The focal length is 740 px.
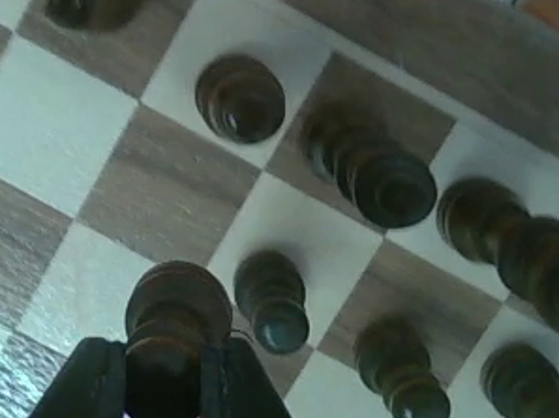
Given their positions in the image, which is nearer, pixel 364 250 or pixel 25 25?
pixel 25 25

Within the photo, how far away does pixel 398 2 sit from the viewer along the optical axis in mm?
155

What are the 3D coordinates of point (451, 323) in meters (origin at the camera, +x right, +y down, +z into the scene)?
(0.037, 0.025, 0.175)

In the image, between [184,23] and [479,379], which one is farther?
[479,379]

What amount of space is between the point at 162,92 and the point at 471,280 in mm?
79

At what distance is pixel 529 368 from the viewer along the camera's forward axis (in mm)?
171

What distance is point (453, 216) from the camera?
0.531 feet

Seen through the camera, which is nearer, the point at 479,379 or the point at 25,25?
the point at 25,25

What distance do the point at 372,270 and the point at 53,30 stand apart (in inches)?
3.42

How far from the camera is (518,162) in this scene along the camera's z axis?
0.548 feet

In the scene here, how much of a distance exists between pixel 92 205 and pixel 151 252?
17 mm

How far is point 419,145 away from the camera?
0.537ft

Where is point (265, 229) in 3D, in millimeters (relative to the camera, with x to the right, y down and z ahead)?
(-3, 4, 164)

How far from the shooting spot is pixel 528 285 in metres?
0.131

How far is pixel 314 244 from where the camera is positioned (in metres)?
0.166

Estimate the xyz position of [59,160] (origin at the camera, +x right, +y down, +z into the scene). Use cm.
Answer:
(-4.8, -1.0, 15.5)

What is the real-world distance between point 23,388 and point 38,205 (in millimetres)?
43

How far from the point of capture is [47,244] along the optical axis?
159 mm

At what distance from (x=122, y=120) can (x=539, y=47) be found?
0.089m

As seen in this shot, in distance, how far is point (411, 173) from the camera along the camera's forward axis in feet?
0.383

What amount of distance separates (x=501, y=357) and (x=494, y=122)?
52 mm
